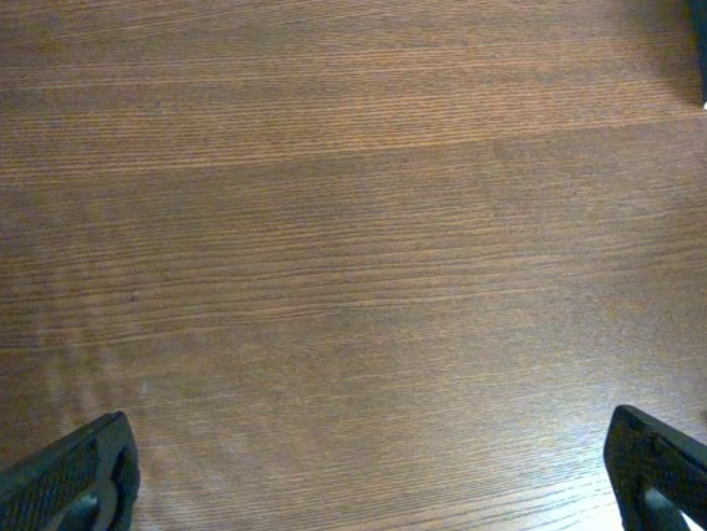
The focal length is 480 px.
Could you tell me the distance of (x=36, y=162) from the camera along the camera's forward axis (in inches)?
12.54

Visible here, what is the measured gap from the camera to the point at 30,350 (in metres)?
0.318

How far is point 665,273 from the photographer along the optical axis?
0.325 meters

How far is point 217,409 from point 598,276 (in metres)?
0.275

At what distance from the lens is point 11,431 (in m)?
0.318

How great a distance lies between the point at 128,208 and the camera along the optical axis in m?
0.319

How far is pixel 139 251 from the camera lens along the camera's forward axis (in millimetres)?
319

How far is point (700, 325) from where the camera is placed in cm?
32.6

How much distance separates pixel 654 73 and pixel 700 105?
0.133ft

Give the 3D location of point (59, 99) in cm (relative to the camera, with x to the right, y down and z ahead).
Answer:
(-19.1, -10.8, 31.9)

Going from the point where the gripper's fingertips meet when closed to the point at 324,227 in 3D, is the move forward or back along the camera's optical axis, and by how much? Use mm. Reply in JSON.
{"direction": "forward", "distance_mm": 226}

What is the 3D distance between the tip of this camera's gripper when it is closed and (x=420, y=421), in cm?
24.2

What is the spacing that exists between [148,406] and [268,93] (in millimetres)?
221

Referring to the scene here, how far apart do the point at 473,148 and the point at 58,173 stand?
275mm

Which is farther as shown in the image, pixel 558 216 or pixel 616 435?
pixel 558 216

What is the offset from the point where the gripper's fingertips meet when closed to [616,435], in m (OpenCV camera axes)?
(0.047, -0.001, -0.006)

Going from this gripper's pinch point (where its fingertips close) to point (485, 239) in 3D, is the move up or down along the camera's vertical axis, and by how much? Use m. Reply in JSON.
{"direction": "up", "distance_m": 0.052}

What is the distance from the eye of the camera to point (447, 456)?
322 mm

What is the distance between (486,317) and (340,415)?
0.389 ft

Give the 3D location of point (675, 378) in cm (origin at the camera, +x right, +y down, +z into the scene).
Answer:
(22.8, 8.0, 32.5)

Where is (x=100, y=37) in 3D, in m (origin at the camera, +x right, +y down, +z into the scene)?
(-0.165, -0.149, 0.319)

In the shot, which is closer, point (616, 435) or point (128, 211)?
point (616, 435)

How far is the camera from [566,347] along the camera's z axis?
1.064 feet

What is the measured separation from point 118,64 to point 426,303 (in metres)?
0.258

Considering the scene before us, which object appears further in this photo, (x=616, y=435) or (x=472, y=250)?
(x=472, y=250)
